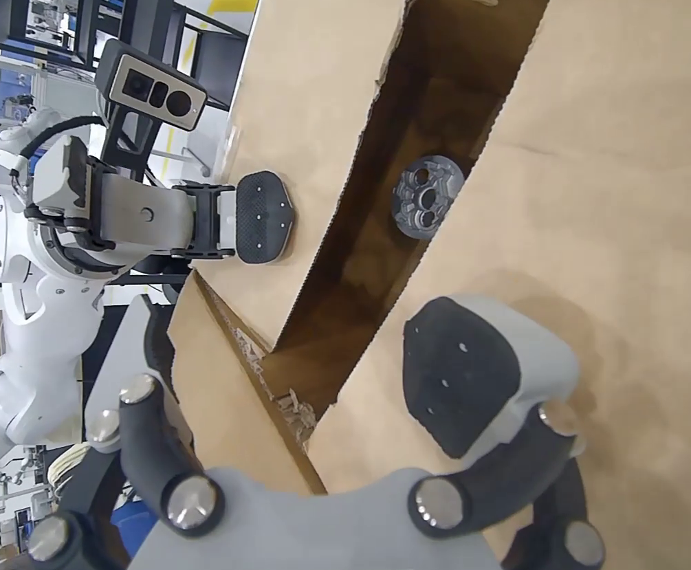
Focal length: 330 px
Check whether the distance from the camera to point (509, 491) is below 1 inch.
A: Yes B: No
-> B
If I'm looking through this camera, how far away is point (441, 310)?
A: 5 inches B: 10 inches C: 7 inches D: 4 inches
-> D
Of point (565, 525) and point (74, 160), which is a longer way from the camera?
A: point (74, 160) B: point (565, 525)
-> A
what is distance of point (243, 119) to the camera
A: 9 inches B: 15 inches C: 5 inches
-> A
